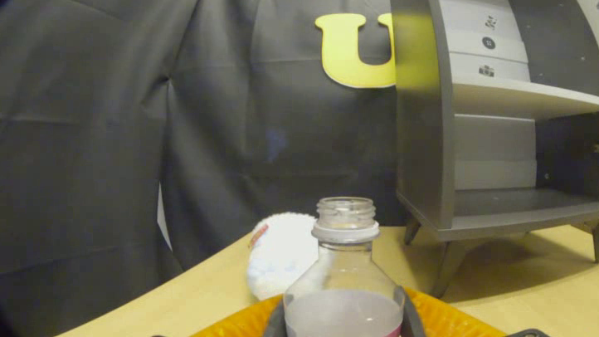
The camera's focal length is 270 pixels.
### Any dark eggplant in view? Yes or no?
No.

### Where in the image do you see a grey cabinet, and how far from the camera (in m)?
column 423, row 94, 0.35 m

